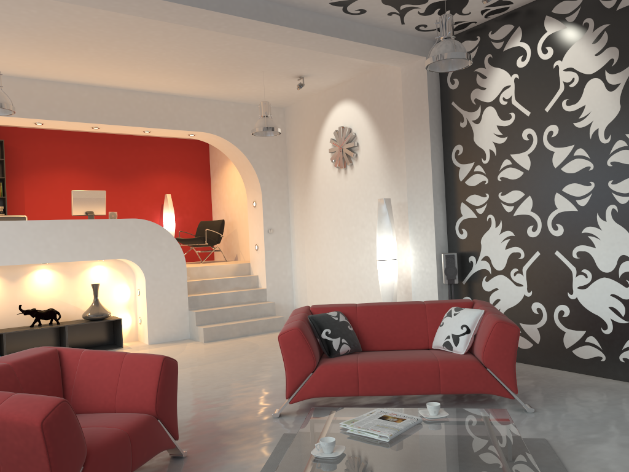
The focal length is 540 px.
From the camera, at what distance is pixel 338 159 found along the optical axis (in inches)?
301

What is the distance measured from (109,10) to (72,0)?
11.7 inches

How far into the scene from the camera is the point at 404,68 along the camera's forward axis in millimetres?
6348

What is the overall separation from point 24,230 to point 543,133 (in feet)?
19.6

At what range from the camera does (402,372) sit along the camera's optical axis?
3999 millimetres

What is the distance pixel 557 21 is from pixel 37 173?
27.6 feet

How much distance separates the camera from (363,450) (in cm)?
266

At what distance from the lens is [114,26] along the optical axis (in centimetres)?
530

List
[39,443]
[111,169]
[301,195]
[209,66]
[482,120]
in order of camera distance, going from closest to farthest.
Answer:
[39,443]
[482,120]
[209,66]
[301,195]
[111,169]

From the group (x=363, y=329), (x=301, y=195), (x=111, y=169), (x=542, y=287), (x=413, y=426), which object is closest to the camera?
(x=413, y=426)

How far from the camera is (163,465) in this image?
3.33 metres

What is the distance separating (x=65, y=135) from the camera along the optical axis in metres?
9.77

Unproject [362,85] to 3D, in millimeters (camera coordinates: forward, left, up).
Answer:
(7281, -636, 2016)

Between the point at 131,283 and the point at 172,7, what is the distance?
176 inches

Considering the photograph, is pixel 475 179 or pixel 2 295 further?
pixel 2 295

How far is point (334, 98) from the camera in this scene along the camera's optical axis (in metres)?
7.79

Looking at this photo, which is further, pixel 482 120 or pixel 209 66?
pixel 209 66

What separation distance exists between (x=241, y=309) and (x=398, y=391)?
14.4ft

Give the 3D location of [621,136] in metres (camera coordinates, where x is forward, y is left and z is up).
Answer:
(4.57, -2.58, 0.83)

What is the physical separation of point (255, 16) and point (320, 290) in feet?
14.6

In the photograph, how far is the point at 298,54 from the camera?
636cm

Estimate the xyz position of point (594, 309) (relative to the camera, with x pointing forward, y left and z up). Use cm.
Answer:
(481, -248, -65)

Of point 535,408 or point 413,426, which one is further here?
point 535,408
